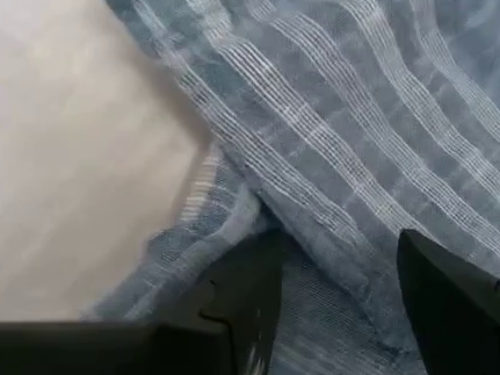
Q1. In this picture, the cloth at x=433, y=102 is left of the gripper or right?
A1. Right

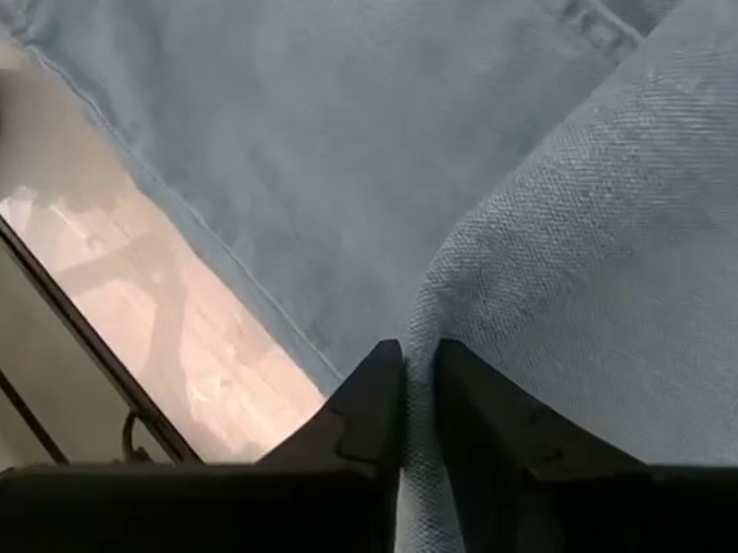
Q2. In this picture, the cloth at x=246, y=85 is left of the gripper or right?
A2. Left

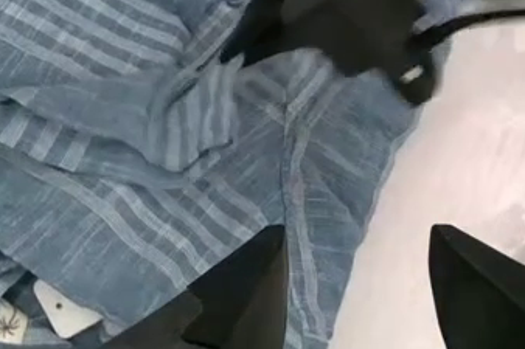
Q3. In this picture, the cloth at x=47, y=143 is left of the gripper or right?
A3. Left

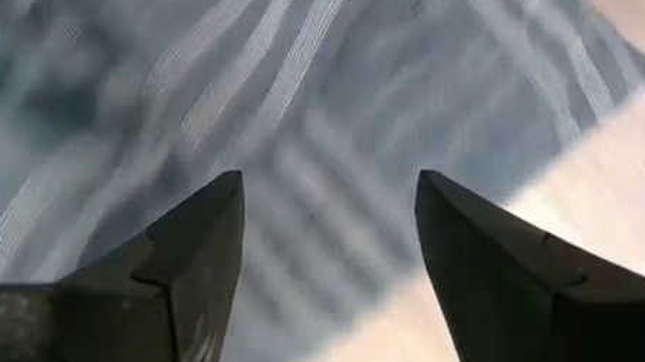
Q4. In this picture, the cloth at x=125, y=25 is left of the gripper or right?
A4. Left

